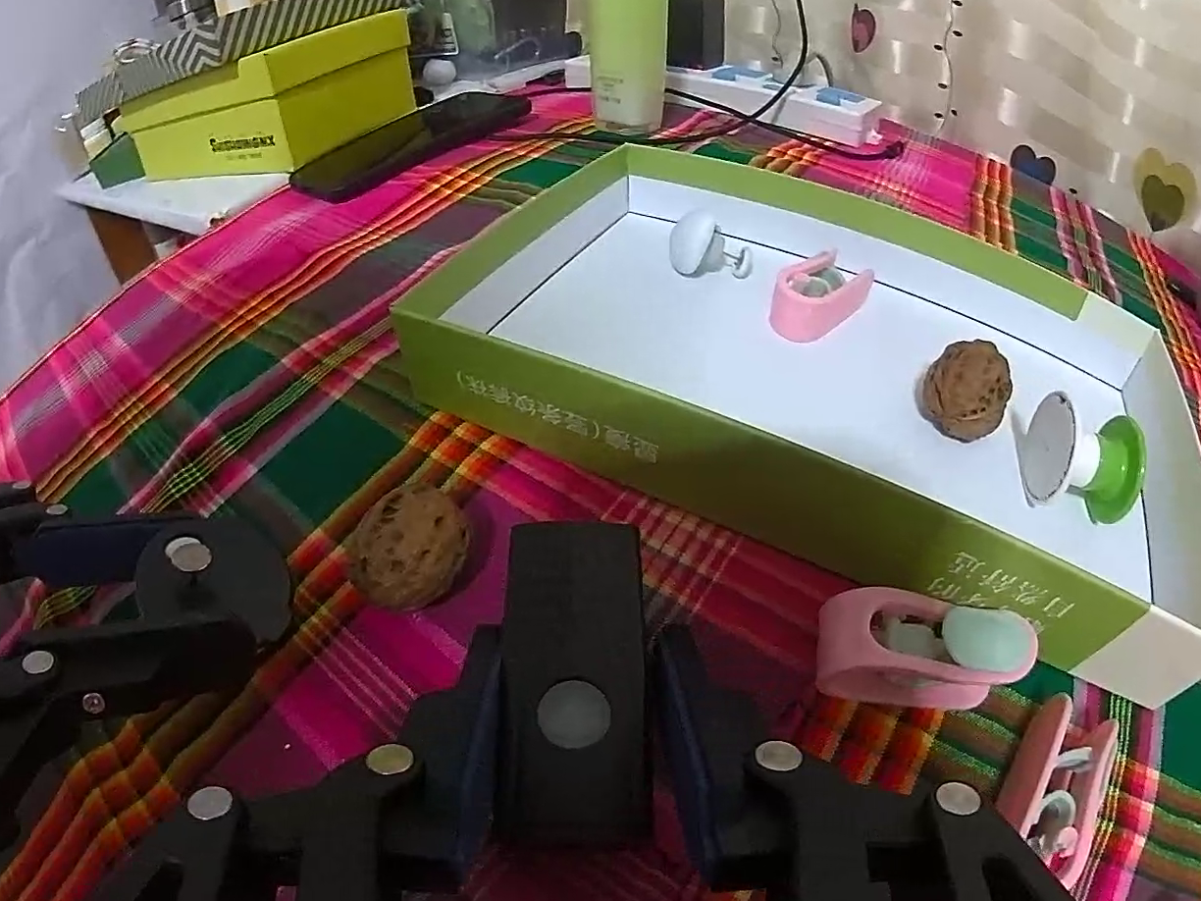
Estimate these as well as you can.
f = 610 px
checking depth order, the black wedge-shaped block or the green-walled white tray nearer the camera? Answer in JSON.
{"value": "black wedge-shaped block"}
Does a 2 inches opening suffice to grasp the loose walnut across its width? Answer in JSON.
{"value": true}
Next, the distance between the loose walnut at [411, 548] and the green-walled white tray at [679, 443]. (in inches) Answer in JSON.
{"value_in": 2.5}
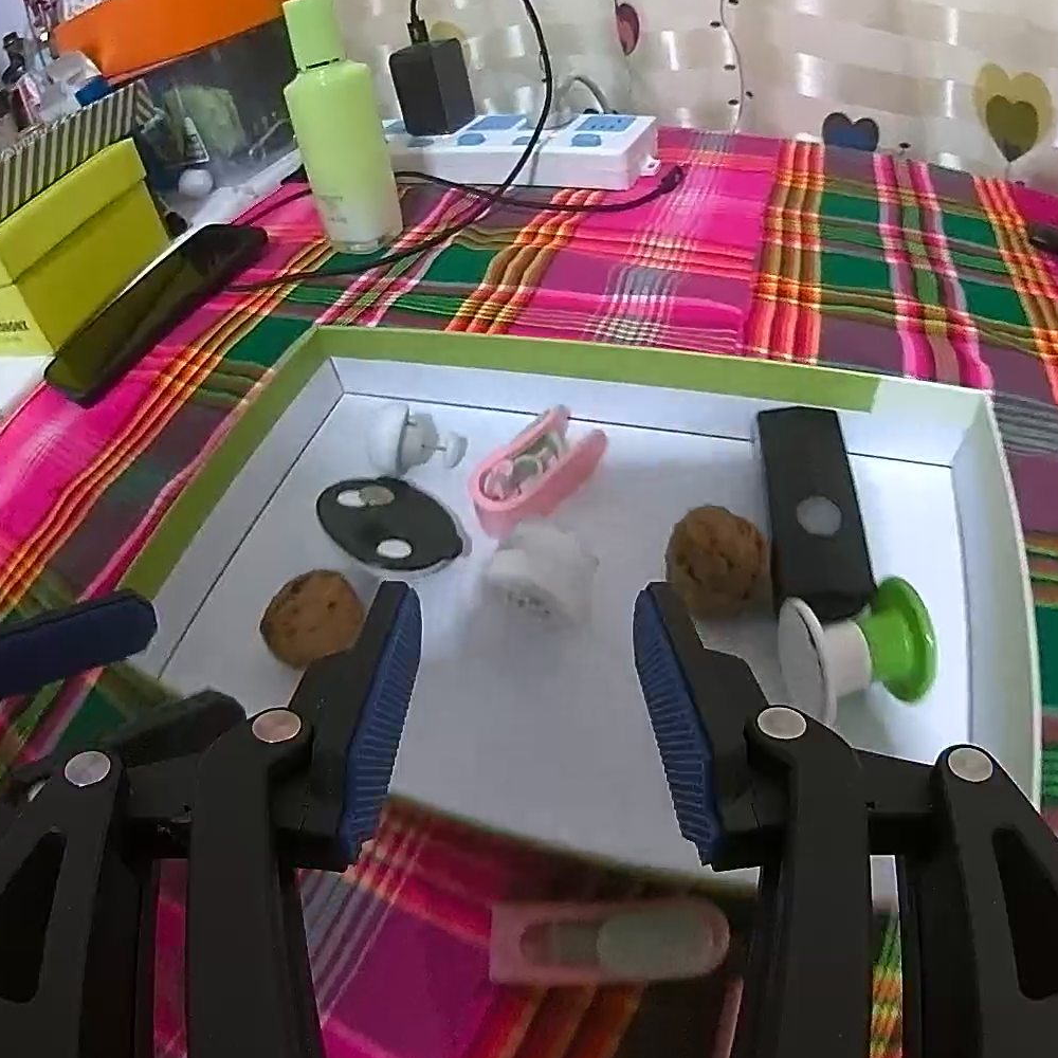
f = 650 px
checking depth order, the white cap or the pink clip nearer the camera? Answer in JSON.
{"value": "white cap"}
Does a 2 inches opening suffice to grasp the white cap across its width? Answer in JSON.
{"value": true}
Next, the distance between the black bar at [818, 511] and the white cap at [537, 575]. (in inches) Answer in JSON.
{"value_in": 3.1}
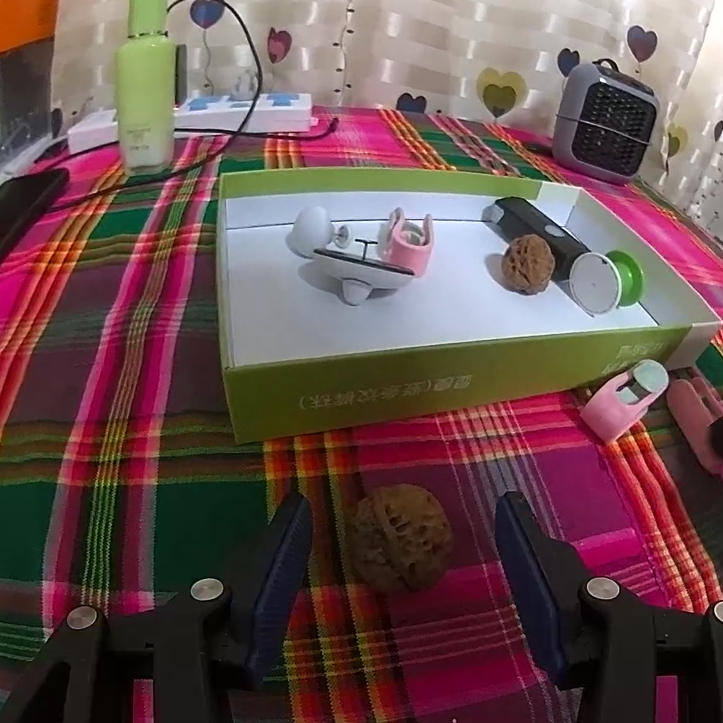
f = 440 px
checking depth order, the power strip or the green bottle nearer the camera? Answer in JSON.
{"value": "green bottle"}
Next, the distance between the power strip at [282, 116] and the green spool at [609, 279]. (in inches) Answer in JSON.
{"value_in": 12.9}
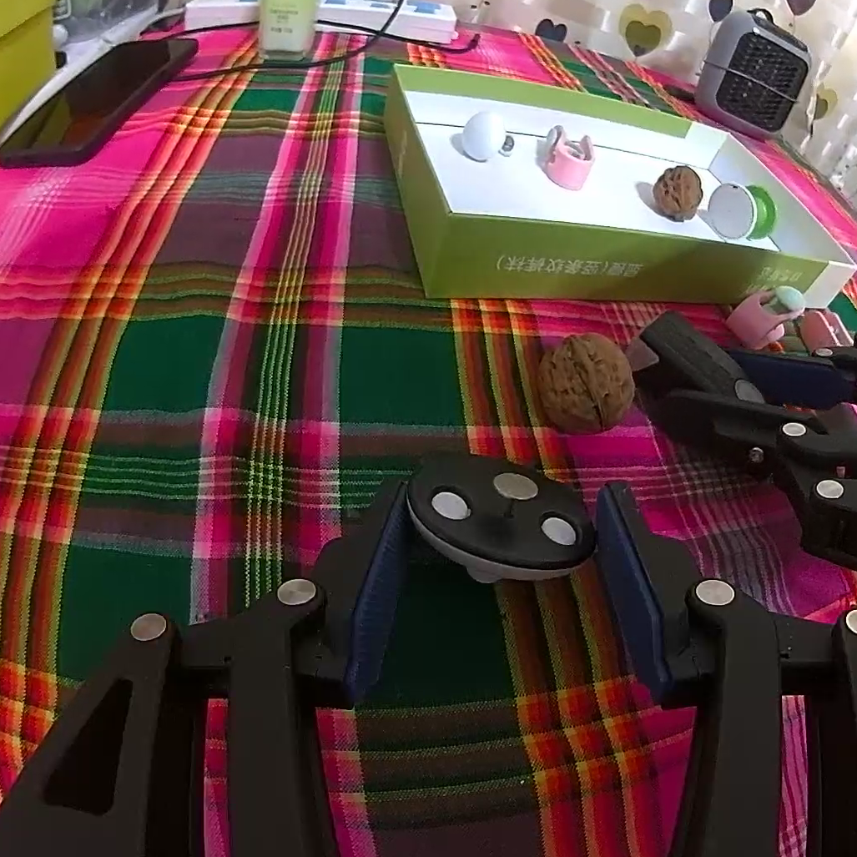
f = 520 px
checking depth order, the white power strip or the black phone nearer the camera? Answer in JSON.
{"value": "black phone"}
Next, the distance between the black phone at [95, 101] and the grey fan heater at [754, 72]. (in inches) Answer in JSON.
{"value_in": 22.5}
